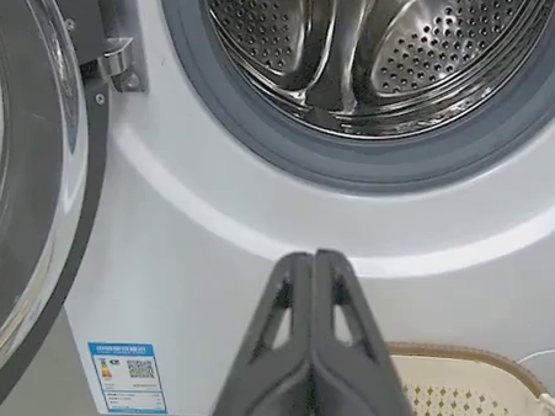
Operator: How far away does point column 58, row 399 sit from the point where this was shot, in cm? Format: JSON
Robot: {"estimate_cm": 75.3}
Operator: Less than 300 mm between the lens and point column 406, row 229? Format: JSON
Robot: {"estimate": false}
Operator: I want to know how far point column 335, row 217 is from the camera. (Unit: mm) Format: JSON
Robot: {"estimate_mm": 541}
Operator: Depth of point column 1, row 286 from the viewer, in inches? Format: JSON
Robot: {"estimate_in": 13.9}
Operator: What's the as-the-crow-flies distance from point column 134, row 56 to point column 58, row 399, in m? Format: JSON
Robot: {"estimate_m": 0.472}
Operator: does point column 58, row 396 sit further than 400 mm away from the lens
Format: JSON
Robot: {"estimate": true}
